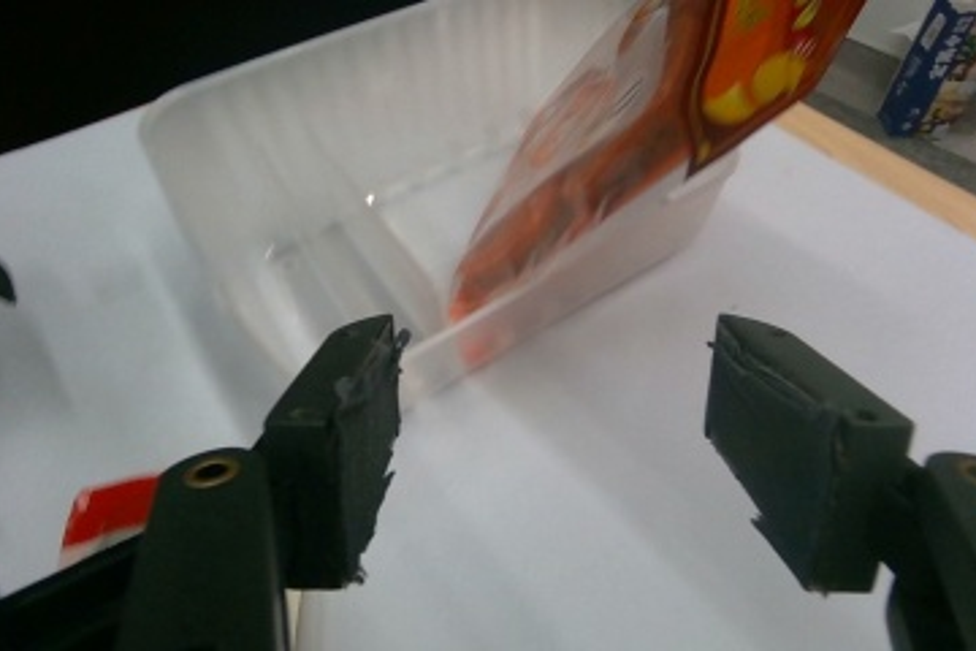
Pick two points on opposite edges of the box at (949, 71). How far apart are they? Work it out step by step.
True size ≈ 15.7 cm
Endpoints: (908, 50), (975, 85)
Size in the image = sqrt((975 - 908)^2 + (85 - 50)^2) = 76 px
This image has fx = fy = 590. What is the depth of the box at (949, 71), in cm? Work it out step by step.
Depth = focal length * true size / size in the image = 590 * 15.7 / 76 = 121.9 cm
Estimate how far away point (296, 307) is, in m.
0.289
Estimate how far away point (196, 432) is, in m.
0.253
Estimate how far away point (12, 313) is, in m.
0.294
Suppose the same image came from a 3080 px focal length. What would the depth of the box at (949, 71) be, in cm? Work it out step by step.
Depth = focal length * true size / size in the image = 3080 * 15.7 / 76 = 636.3 cm
